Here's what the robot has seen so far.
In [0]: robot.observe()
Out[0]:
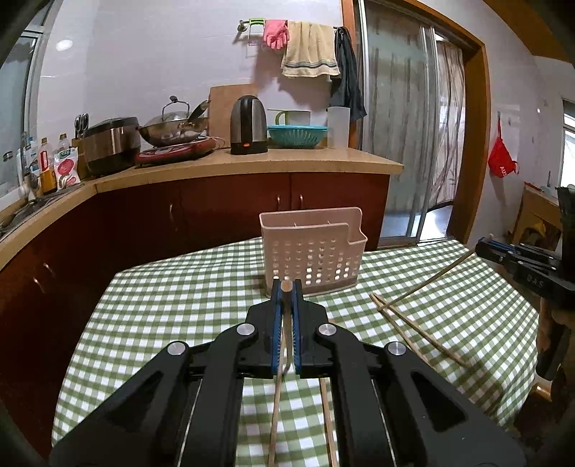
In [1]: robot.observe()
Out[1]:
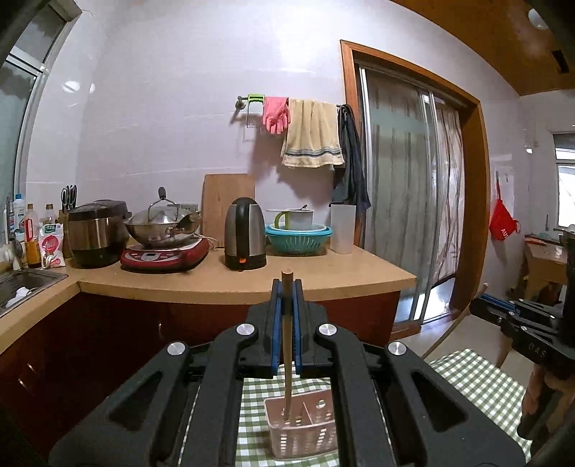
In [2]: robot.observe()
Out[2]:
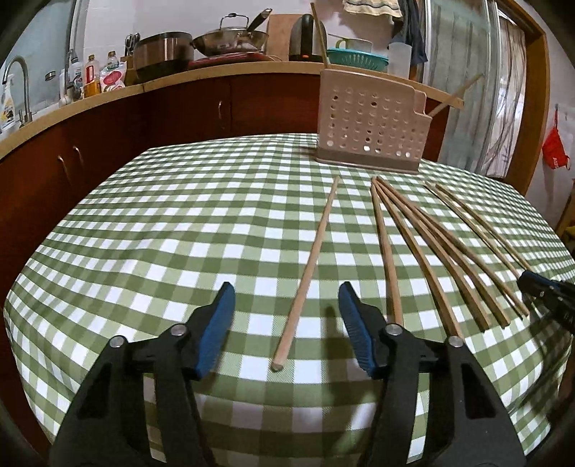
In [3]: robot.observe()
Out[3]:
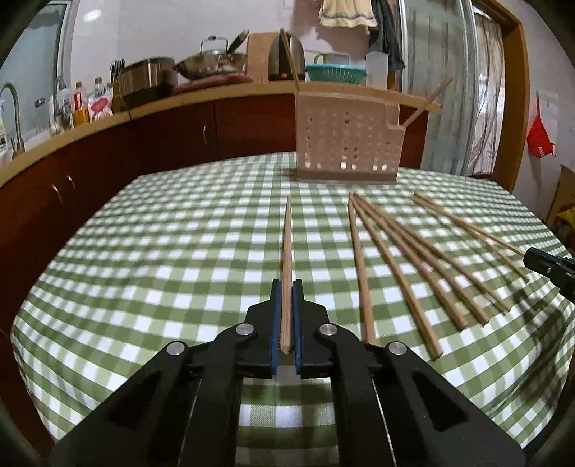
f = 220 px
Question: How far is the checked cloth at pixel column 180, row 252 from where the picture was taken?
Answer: 21.5 cm

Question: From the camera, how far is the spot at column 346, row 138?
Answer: 31.1 cm

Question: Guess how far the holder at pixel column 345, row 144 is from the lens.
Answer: 31.5 cm

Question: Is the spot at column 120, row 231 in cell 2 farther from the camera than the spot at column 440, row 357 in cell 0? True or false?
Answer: false

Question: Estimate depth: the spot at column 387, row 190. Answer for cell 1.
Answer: 150.3 cm

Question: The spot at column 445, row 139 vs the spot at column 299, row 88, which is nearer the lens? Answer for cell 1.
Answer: the spot at column 299, row 88

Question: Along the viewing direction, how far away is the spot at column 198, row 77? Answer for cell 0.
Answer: 92.6 cm

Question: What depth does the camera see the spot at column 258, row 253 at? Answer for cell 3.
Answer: 21.4 cm

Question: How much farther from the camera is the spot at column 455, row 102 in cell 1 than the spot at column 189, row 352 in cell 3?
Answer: 129.6 cm

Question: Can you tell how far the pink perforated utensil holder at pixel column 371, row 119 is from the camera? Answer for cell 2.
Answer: 27.6 cm

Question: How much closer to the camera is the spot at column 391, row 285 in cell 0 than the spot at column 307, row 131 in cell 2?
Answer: 23.5 cm

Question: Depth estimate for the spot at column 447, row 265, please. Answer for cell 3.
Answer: 18.9 cm

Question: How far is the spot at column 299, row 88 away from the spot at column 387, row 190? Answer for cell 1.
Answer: 94.9 cm

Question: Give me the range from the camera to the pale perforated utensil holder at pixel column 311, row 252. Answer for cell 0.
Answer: 35.7 cm

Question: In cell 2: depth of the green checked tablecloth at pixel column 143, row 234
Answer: 18.6 cm

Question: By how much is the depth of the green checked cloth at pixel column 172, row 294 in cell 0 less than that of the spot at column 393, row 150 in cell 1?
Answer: 107.3 cm

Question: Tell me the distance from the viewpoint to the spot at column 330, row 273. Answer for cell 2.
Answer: 15.8 cm

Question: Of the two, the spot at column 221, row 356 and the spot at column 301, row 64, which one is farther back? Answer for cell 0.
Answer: the spot at column 301, row 64

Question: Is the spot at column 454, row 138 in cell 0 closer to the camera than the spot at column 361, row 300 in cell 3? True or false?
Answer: false

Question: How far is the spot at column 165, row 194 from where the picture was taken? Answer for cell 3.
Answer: 34.5 cm

